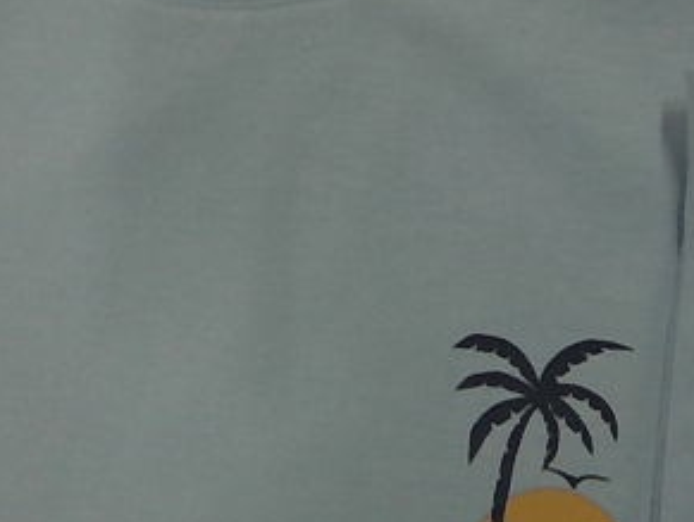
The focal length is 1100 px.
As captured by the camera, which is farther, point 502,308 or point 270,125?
point 270,125

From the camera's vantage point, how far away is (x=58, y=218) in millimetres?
287

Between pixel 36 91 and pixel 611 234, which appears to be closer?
pixel 611 234

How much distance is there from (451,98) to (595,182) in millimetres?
41

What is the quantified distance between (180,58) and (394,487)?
120 mm

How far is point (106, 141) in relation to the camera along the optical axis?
287mm

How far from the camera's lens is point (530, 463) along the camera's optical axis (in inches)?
9.81

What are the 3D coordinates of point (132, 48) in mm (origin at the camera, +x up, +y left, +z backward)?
(55, 55, -289)

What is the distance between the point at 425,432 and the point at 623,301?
0.055m

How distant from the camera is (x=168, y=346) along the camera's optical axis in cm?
27.5

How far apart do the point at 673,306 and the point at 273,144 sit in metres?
0.105

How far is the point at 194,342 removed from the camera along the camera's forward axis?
274 mm

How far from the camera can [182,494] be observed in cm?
26.9

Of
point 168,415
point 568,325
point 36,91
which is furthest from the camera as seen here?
point 36,91

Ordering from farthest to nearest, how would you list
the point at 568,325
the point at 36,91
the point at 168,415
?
the point at 36,91
the point at 168,415
the point at 568,325

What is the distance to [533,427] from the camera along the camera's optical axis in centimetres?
25.0

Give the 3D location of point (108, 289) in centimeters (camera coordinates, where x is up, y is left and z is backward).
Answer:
(-0.7, 5.8, -28.1)

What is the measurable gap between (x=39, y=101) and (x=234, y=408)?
96 millimetres

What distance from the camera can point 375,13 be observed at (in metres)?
0.274

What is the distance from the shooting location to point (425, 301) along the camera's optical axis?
0.261 m

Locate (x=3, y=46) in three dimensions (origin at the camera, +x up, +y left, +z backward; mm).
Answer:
(56, 89, -298)
